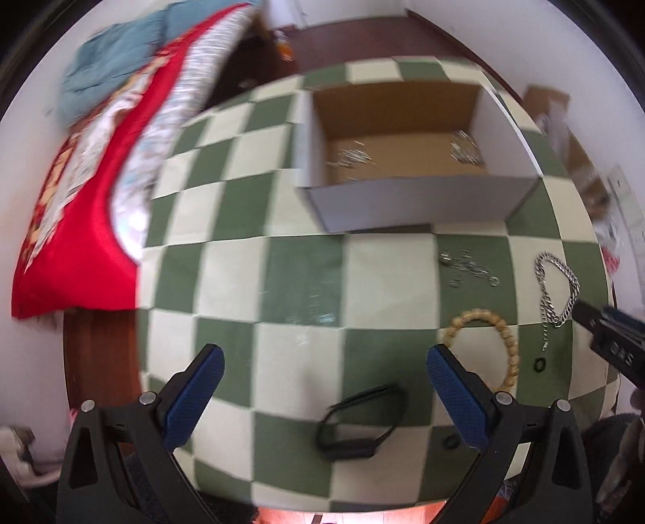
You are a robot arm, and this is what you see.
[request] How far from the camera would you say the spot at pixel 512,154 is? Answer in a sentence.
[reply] From the viewpoint of this photo, the spot at pixel 512,154 is 146 mm away.
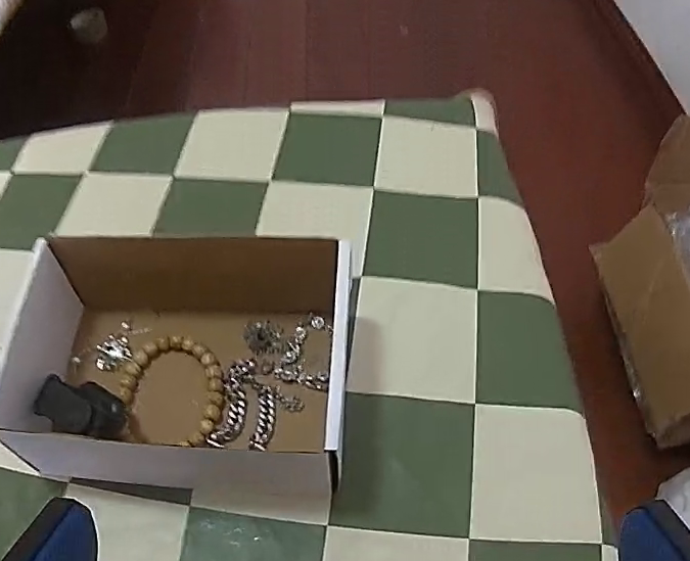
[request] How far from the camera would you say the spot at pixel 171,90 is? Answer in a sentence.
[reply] From the viewpoint of this photo, the spot at pixel 171,90 is 1251 mm away.
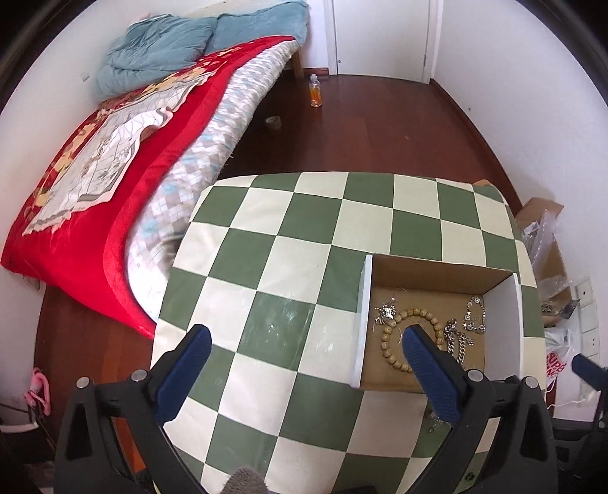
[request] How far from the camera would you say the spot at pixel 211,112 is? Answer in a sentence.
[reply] From the viewpoint of this photo, the spot at pixel 211,112 is 497 mm away.
